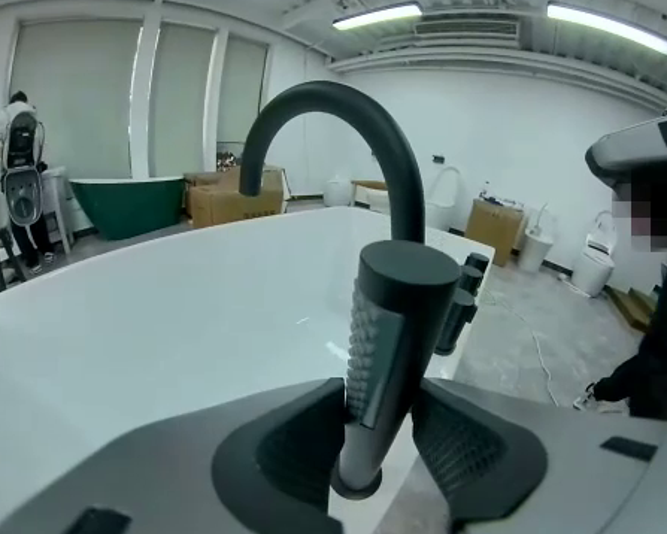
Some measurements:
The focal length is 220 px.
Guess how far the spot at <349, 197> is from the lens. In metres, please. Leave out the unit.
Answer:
4.01
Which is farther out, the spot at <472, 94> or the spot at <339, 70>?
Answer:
spot at <339, 70>
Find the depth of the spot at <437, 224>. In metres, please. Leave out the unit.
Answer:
2.91
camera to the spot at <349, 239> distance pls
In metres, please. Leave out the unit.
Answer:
1.13
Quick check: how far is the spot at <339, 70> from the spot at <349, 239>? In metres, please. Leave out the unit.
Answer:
4.33
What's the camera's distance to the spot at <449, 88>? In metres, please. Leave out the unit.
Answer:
2.63
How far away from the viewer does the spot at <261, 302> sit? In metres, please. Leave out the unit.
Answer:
0.83
